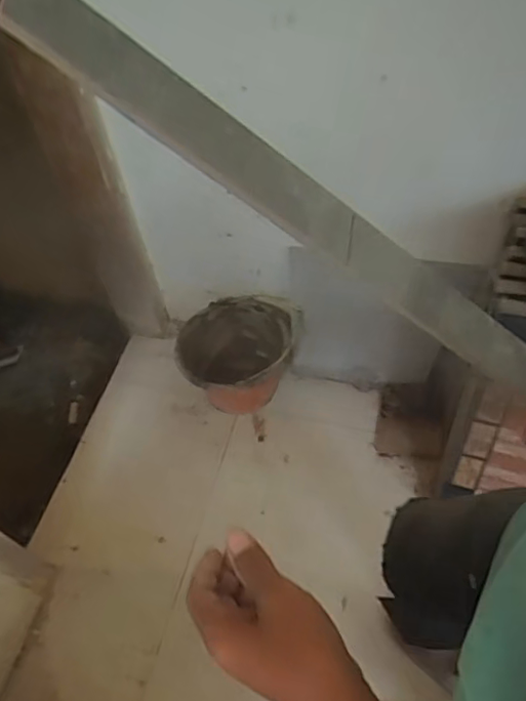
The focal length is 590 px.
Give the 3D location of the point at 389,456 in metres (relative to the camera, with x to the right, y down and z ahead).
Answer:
(0.310, 0.261, 1.451)

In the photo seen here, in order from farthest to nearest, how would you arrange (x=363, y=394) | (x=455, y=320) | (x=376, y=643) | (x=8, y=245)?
(x=8, y=245) > (x=363, y=394) > (x=376, y=643) > (x=455, y=320)

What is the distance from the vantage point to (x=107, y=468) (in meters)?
1.520

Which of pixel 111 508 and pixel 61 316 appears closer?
pixel 111 508

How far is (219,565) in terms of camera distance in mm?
417

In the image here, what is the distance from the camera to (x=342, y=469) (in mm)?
1447

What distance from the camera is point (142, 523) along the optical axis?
1424 mm

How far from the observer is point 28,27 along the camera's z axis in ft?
0.817

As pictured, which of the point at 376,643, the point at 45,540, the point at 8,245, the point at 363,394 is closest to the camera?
the point at 376,643

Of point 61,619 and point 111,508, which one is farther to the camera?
point 111,508

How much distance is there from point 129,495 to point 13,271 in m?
0.886

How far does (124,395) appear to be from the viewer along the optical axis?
1.663 metres

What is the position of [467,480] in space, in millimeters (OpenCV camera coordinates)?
(421, 268, 1215)

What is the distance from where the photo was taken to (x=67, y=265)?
1.848m

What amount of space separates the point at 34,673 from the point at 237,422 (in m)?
0.718

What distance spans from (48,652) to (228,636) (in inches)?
44.48

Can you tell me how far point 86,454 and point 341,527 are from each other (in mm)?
686

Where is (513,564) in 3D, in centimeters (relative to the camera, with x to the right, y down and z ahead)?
(18.2, 15.5, 42.6)

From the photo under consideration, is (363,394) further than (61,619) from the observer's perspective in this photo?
Yes

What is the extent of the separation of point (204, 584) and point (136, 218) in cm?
109.9

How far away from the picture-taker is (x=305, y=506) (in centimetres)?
139.1

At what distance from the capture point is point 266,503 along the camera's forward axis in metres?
1.396

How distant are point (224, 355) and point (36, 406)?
0.718 m
